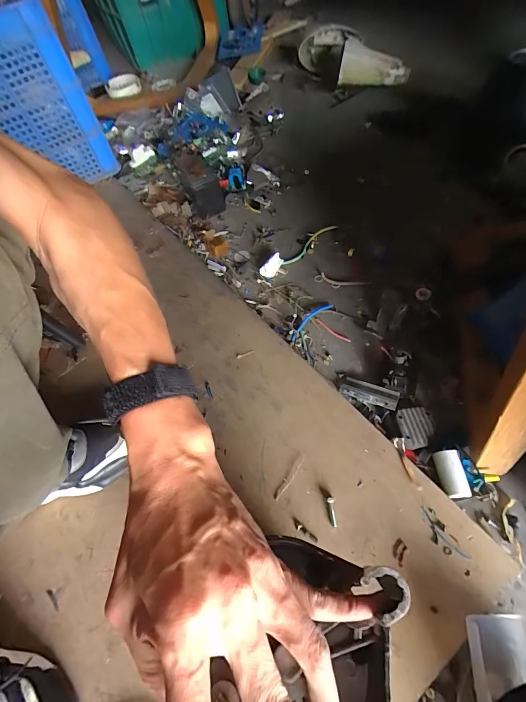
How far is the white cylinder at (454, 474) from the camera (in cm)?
44.3
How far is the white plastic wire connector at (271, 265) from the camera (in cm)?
68.6
